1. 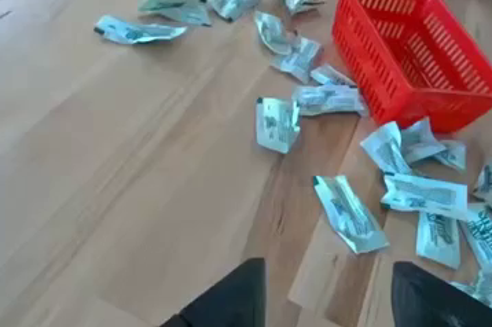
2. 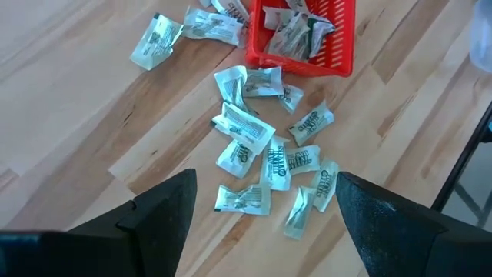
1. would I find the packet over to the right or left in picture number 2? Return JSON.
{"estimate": "left"}
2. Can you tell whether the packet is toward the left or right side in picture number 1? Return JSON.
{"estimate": "right"}
